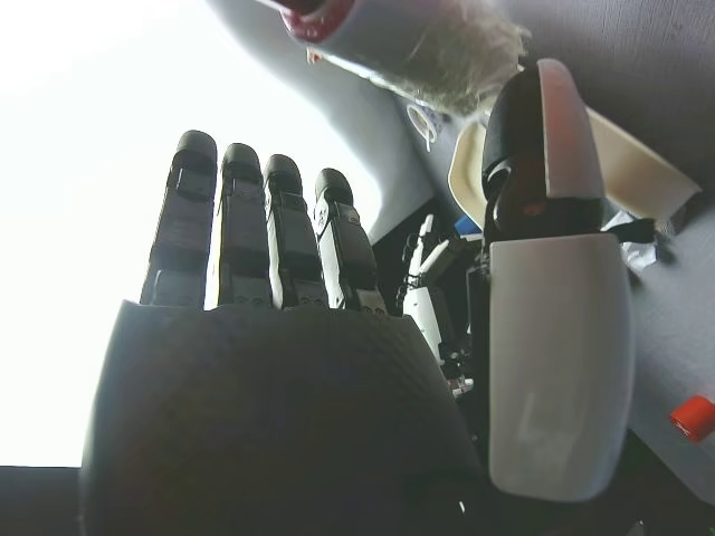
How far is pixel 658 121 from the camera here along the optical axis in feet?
0.534

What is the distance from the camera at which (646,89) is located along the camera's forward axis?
157mm

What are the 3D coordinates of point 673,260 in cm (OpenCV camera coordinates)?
(20.6, -1.8, 22.3)

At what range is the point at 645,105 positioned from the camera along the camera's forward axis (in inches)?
6.43

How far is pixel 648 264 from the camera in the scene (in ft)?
0.806

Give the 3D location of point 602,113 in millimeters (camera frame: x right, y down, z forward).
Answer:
(135, -97, 189)

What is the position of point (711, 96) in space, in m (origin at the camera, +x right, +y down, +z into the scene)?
(0.144, -0.078, 0.134)

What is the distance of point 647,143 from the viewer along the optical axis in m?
0.178

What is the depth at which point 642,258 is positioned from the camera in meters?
0.243

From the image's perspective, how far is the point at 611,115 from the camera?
0.185 meters

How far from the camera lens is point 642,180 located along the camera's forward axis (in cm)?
15.4

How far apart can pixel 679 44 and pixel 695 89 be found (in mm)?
20

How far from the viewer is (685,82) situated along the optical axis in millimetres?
139
